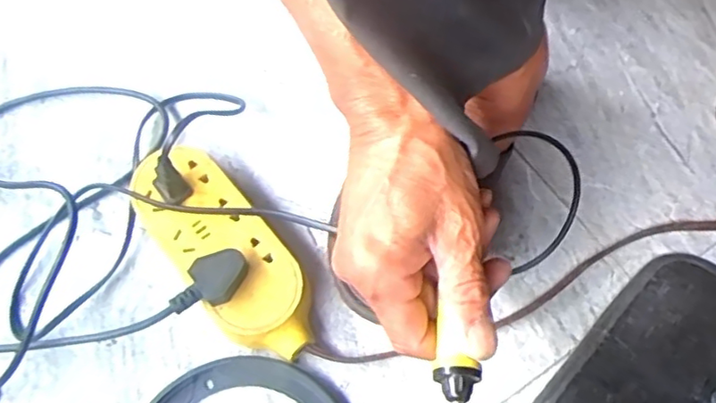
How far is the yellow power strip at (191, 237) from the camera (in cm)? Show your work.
Opposite edges: (145, 158), (302, 348)
Real size ≈ 18.3 cm
Size in the image = √((302 − 145)² + (348 − 158)²) = 246 px
Focal length ≈ 620 px
Distance from the camera = focal length × real size / size in the image = 620 × 18.3 / 246 = 46.1 cm
